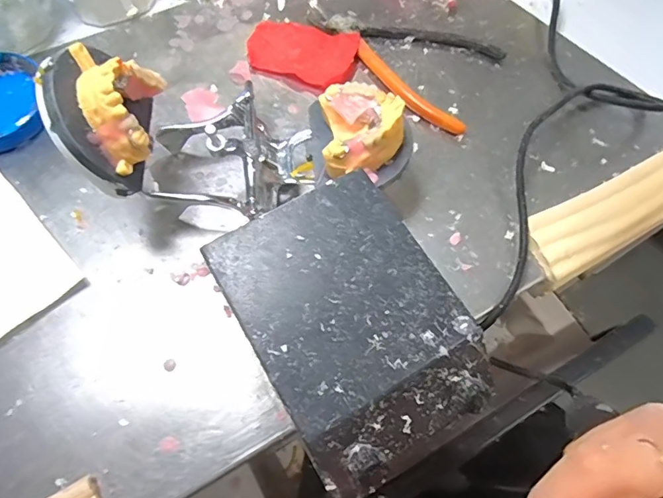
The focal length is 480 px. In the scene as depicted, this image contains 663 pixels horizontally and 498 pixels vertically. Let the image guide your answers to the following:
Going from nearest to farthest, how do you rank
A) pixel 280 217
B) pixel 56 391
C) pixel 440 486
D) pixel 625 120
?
pixel 280 217, pixel 56 391, pixel 625 120, pixel 440 486

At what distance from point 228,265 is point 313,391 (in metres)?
0.062

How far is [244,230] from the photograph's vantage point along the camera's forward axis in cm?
20.6

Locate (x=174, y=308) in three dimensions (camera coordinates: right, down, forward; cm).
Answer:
(-9.2, 3.5, 27.9)

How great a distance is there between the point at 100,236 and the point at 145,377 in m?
0.094

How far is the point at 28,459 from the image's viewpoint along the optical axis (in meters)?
0.240

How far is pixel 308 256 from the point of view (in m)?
0.203

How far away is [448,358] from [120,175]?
0.179 m

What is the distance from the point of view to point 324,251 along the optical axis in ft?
0.670

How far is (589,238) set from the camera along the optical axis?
0.303 m

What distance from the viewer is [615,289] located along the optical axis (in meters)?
1.087

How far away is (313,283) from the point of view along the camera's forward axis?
0.198 metres

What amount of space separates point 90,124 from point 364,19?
0.800 ft

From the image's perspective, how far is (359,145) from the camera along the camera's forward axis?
260 mm

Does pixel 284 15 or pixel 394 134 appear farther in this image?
pixel 284 15

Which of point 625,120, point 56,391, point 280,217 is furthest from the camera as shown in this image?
point 625,120

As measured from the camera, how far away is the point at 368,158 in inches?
10.37

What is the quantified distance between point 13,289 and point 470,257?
10.70 inches

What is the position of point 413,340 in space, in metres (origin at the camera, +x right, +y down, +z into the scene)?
(0.033, 0.037, 0.191)

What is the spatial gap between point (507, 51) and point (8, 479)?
1.392 feet

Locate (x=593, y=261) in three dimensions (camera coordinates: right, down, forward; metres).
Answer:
(0.165, 0.008, 0.301)

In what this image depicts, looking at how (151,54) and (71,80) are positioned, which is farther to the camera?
(151,54)

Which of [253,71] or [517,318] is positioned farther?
[517,318]
